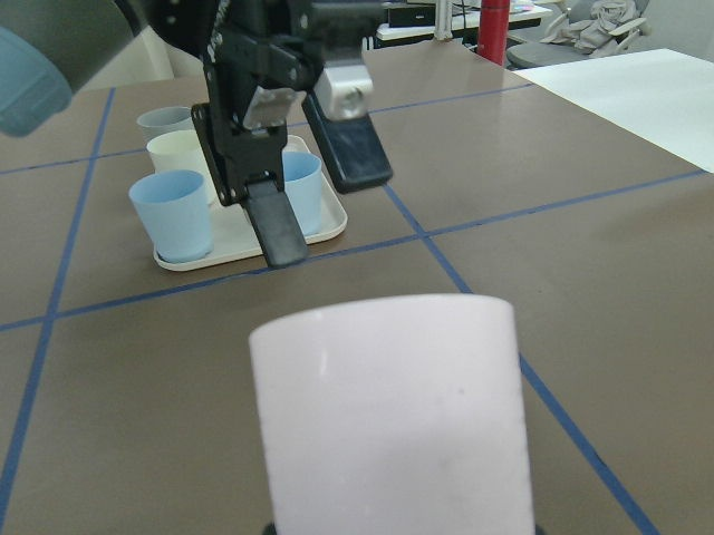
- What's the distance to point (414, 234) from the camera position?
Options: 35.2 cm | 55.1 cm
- 55.1 cm
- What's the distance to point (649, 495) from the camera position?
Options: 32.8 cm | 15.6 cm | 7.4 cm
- 32.8 cm
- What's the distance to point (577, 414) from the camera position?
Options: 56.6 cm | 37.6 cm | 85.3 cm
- 37.6 cm
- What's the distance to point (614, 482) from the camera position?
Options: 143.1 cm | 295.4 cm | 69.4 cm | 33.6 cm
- 33.6 cm
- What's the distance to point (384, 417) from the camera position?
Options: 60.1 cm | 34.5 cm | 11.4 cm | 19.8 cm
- 11.4 cm
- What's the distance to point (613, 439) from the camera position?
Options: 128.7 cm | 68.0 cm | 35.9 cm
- 35.9 cm
